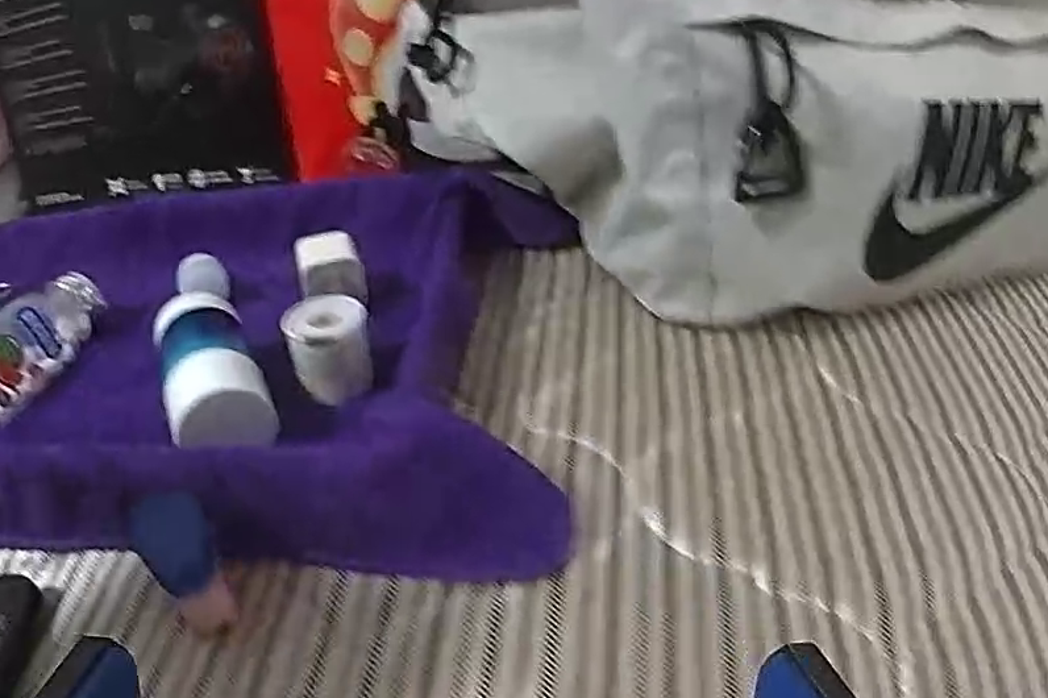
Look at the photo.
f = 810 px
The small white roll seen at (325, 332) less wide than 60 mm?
Yes
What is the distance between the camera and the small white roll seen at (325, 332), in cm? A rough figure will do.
The camera is 28 cm from the small white roll seen at (325, 332).
